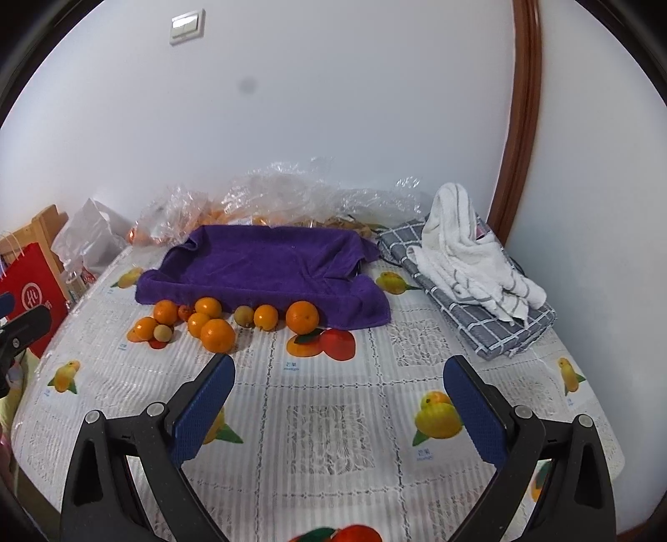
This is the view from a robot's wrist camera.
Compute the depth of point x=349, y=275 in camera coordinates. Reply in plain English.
The distance from the camera to point x=349, y=275 is 415 millimetres.
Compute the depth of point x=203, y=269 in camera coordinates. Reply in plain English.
The distance from the camera to point x=203, y=269 is 409 millimetres.
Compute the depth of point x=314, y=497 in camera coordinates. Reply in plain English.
The distance from the camera to point x=314, y=497 is 160 millimetres.
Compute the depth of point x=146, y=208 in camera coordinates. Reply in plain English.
The distance from the camera to point x=146, y=208 is 458 millimetres.
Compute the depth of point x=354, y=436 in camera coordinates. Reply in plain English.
The distance from the camera to point x=354, y=436 is 213 millimetres.
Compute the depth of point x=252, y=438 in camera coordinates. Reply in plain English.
The distance from the camera to point x=252, y=438 is 201 millimetres.
